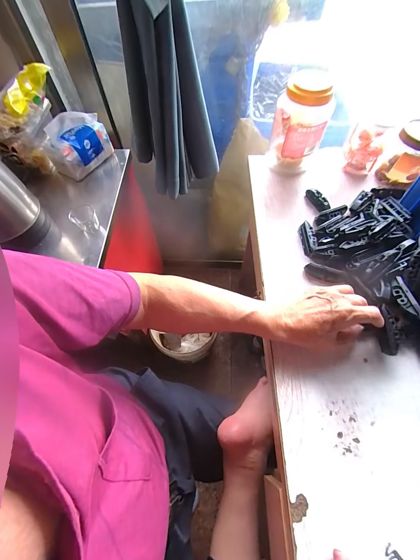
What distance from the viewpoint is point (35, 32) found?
671mm

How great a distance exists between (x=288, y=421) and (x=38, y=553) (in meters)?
0.274

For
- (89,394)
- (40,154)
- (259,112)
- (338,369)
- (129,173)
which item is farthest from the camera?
(259,112)

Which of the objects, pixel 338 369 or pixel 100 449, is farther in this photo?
pixel 338 369

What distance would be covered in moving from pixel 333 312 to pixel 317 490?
21.3 centimetres

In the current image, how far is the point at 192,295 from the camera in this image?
1.195 feet

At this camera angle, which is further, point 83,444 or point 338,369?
point 338,369

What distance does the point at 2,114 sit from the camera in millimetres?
581

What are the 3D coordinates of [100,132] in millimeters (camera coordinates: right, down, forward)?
(-292, -395, 663)

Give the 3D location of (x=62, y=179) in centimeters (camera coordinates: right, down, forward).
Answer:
(-41.4, -28.1, 69.5)

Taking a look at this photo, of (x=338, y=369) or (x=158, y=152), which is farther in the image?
(x=158, y=152)

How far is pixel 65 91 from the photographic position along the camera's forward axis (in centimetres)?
76.7

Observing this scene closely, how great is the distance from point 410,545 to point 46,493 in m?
0.370

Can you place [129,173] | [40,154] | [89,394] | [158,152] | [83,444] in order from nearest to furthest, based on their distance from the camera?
[83,444] → [89,394] → [40,154] → [129,173] → [158,152]

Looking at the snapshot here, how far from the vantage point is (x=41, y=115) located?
62.0cm

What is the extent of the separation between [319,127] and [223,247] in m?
0.786

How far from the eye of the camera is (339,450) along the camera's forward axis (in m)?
0.315

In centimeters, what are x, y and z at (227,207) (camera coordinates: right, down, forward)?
(8.0, -33.0, 113.7)

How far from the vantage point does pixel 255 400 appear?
51.7cm

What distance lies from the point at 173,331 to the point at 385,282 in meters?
0.346

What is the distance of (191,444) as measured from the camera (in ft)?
1.654

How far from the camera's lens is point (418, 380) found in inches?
13.96

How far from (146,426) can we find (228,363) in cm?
78.3
